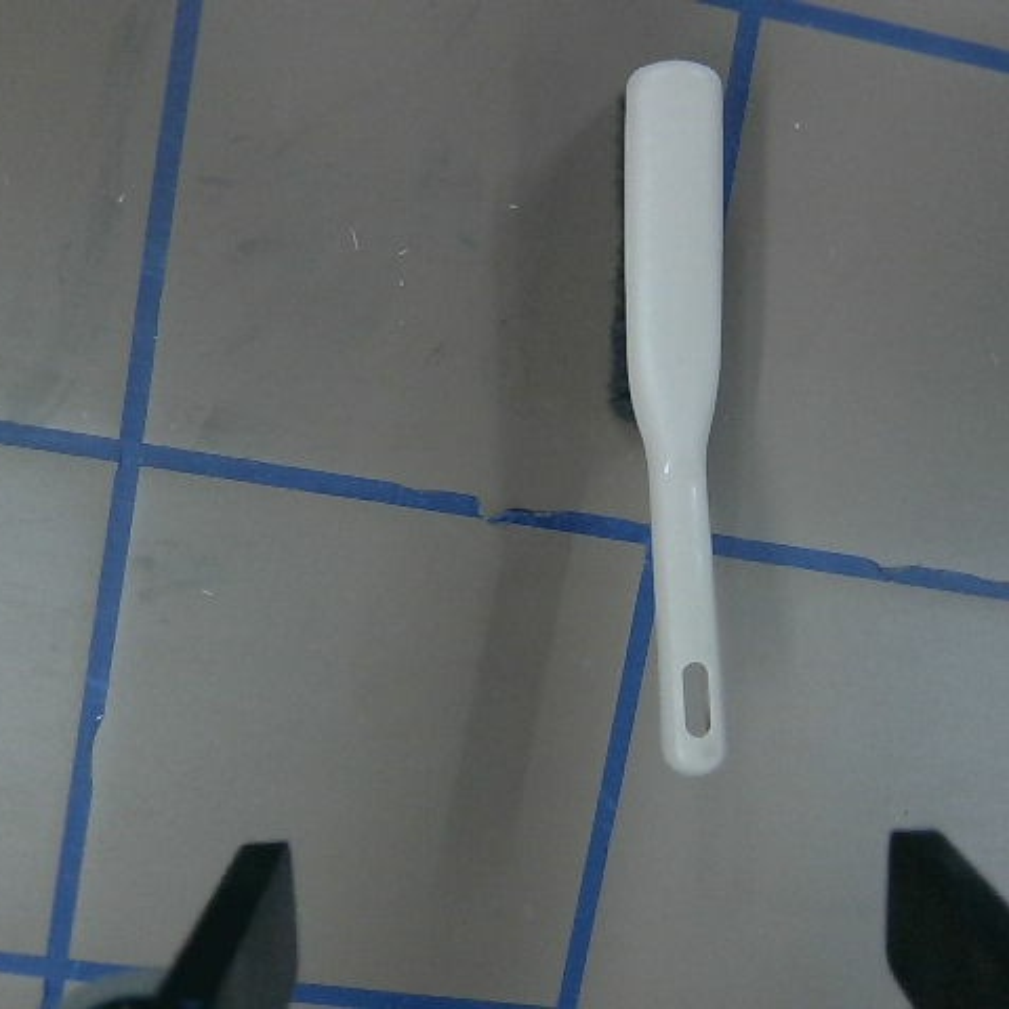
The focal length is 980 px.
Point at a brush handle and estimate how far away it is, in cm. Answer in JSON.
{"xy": [671, 127], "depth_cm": 37.9}
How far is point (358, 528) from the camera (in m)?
0.43
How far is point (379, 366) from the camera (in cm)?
42.8
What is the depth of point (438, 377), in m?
0.43
